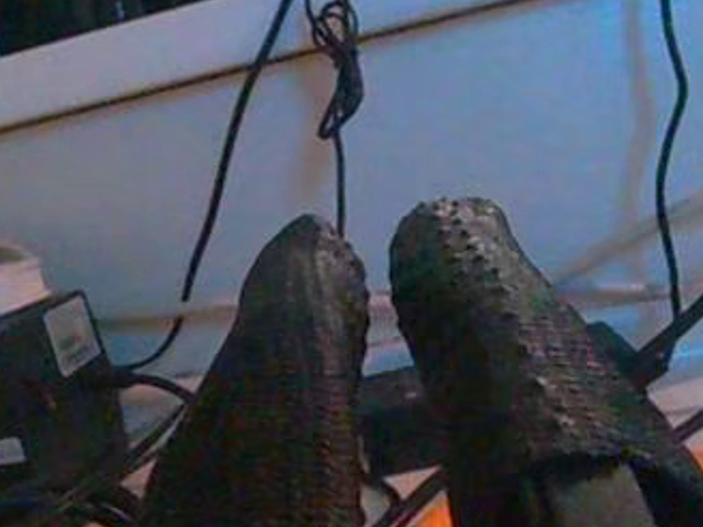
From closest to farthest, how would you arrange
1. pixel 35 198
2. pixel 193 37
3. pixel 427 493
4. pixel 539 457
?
1. pixel 539 457
2. pixel 427 493
3. pixel 193 37
4. pixel 35 198

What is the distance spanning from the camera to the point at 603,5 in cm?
39.0

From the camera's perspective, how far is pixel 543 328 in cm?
7.4

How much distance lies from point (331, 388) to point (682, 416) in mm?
348

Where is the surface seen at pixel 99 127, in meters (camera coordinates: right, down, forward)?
(-0.136, -0.073, 0.458)

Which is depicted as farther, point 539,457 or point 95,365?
point 95,365

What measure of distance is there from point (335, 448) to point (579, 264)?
368 mm

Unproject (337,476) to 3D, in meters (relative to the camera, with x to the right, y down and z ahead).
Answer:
(-0.001, 0.016, 0.066)

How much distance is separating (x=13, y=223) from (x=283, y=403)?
1.492 feet

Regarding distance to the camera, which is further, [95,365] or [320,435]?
[95,365]

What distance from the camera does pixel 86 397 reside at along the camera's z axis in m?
0.433

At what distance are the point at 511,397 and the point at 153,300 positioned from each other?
0.423m

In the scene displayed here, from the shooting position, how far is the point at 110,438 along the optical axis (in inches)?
17.46

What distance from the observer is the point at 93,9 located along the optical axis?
50.6 cm

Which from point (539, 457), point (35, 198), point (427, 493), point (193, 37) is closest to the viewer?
point (539, 457)

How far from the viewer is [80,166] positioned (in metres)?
0.466

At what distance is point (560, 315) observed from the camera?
0.255ft

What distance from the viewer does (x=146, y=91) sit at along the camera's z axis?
17.36 inches

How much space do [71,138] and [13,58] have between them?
51 mm

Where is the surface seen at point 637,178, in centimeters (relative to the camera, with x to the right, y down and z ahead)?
(13.2, -4.0, 40.3)

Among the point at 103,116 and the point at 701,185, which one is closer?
the point at 701,185

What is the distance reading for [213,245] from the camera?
1.504 feet

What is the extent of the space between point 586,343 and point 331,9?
33.6cm
